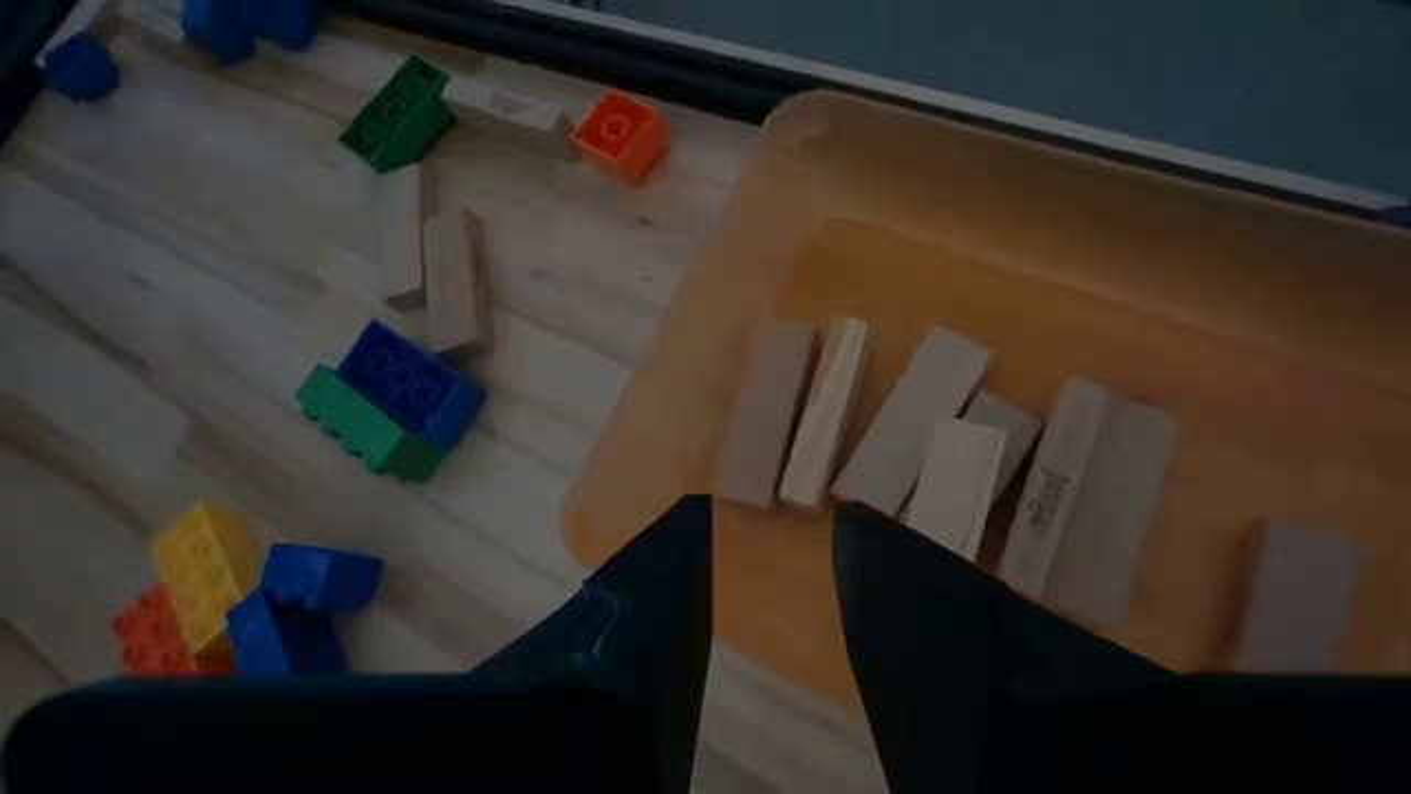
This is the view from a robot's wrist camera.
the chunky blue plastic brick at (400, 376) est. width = 3.1 centimeters
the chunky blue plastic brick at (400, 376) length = 6.7 centimeters
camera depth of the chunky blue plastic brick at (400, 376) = 32.1 centimeters
